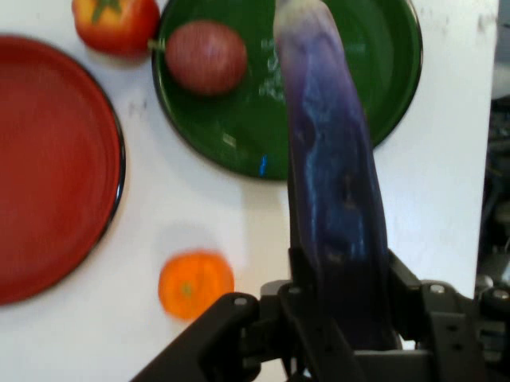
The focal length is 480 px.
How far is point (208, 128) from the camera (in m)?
0.429
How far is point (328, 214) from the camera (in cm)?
16.2
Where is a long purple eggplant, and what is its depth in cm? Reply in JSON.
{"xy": [339, 203], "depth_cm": 16.2}
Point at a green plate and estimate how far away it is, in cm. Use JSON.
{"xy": [236, 129], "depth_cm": 43.1}
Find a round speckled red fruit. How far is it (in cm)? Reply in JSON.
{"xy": [205, 57], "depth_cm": 38.4}
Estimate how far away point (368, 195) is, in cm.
16.3
